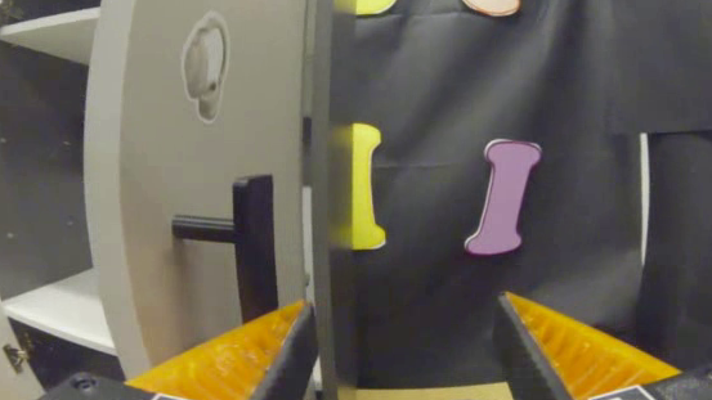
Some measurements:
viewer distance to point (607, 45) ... 73.5 centimetres
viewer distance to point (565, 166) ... 79.8 centimetres
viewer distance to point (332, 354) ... 37.0 centimetres
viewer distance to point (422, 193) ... 83.2 centimetres
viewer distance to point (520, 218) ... 83.4 centimetres
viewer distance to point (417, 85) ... 79.4 centimetres
